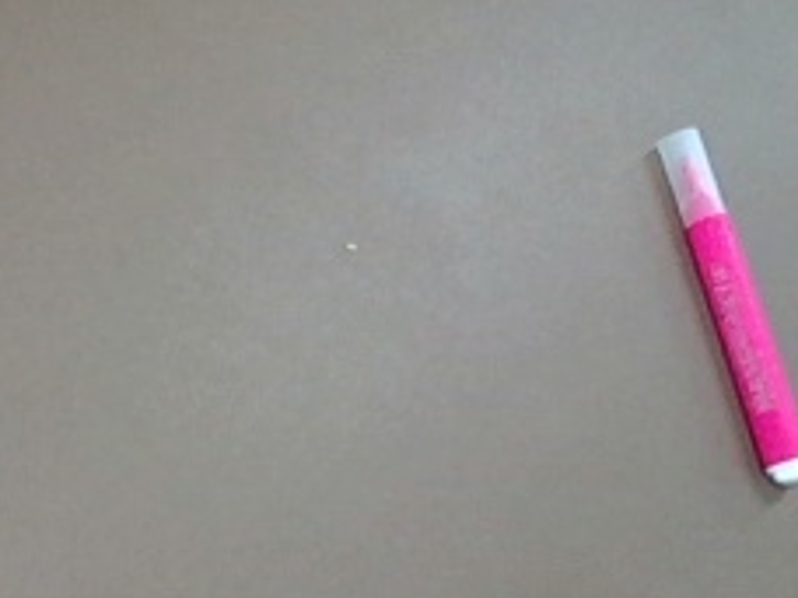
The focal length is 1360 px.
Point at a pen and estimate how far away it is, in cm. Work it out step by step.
Pixel: (722, 264)
Opposite edges: (673, 133), (797, 483)
Size in the image = √((797 - 673)² + (483 - 133)²) = 371 px
Real size ≈ 13.0 cm
Distance from the camera = focal length × real size / size in the image = 1360 × 13.0 / 371 = 47.7 cm
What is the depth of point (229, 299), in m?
0.396
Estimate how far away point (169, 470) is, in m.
0.369
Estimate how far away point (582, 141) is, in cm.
46.8
